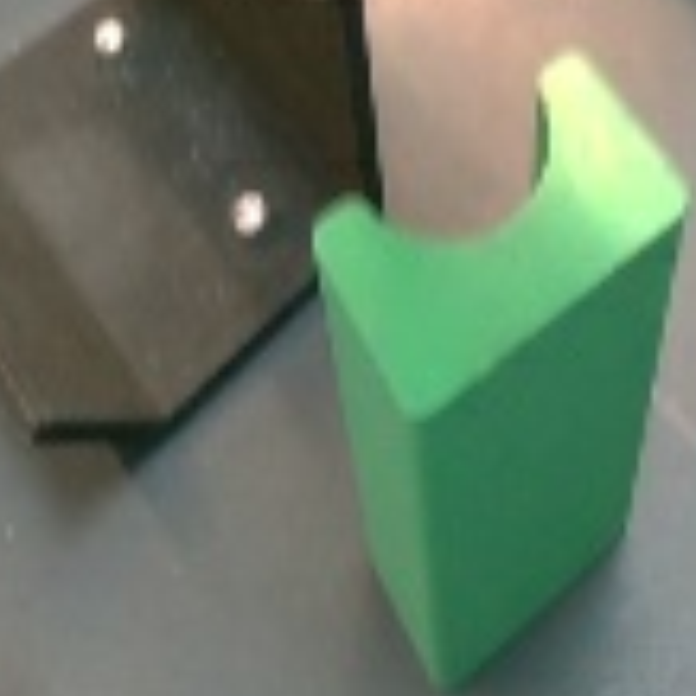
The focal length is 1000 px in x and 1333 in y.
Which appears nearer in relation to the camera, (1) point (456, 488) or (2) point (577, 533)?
(1) point (456, 488)

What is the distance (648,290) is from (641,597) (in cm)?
8.9

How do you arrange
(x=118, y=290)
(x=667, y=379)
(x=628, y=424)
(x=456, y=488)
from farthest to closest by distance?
(x=118, y=290) > (x=667, y=379) > (x=628, y=424) > (x=456, y=488)

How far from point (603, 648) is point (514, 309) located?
0.339 ft

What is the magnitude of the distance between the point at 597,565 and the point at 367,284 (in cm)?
11.2

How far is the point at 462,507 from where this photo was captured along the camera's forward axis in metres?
0.18

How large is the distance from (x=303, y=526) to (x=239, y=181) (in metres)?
0.09

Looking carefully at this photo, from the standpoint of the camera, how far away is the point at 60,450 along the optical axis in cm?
28.3

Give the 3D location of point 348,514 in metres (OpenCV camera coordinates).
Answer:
(0.001, 0.032, 0.264)

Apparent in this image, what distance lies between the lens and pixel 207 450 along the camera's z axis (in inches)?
10.90

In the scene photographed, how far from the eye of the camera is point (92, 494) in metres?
0.28

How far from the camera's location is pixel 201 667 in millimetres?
253

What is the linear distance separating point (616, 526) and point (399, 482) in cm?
8.2

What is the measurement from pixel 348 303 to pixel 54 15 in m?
0.23

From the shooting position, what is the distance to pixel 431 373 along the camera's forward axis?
160 millimetres

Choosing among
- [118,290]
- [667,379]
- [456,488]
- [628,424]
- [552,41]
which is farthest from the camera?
[552,41]

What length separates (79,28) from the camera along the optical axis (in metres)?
0.34

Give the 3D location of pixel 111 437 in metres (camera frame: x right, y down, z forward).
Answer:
(-0.058, 0.016, 0.263)

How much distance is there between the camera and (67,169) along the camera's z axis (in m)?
0.31

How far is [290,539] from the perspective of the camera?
0.26m

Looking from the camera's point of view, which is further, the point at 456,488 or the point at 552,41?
the point at 552,41

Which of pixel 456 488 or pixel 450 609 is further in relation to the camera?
pixel 450 609

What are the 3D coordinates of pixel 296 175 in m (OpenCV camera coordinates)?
(-0.014, -0.039, 0.303)
